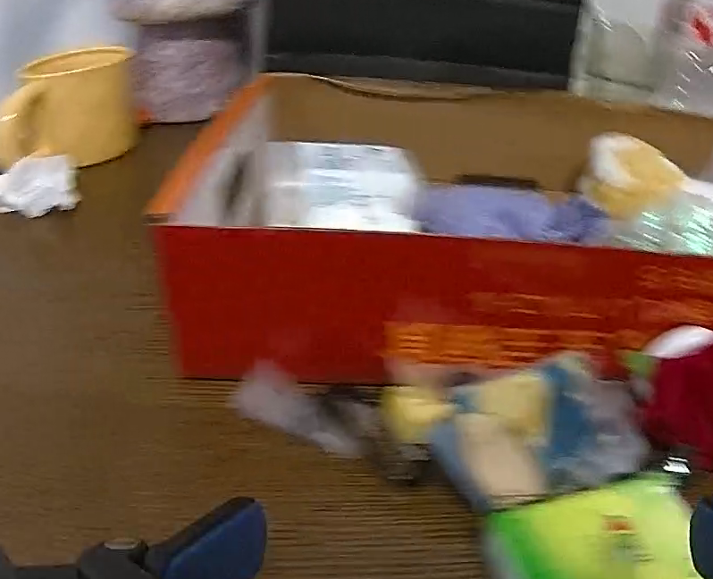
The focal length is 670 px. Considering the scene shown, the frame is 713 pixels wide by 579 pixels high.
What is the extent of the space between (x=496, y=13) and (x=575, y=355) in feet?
1.179

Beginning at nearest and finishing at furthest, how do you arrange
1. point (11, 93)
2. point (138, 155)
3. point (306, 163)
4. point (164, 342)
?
1. point (164, 342)
2. point (306, 163)
3. point (138, 155)
4. point (11, 93)

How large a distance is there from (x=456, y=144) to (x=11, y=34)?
534mm

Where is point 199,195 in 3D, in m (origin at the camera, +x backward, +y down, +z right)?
(-0.283, -0.041, -0.069)

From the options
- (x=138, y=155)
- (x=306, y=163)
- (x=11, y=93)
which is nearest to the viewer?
(x=306, y=163)

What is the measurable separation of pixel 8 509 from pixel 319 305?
5.53 inches

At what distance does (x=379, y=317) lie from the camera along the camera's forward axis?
0.248m

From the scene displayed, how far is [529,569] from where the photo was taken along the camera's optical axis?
17.1 centimetres

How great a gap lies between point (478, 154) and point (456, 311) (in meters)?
0.230

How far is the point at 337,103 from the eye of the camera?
1.420 feet

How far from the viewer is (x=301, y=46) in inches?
20.51

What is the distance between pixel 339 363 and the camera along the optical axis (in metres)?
0.261

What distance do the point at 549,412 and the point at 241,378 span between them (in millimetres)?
123

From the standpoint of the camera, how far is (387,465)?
0.755 ft

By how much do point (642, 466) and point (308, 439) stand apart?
0.122 m

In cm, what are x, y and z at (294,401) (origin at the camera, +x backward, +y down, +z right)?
(-24.9, 4.2, -2.4)

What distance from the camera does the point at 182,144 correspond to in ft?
1.713

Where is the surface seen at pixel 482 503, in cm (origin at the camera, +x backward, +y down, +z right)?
(-20.4, 6.9, 3.9)

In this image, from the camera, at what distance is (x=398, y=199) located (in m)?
0.348

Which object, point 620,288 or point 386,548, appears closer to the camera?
point 386,548

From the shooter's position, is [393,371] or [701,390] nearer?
[701,390]

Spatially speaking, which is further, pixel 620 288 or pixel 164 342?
pixel 164 342

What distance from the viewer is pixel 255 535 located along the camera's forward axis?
0.442 feet
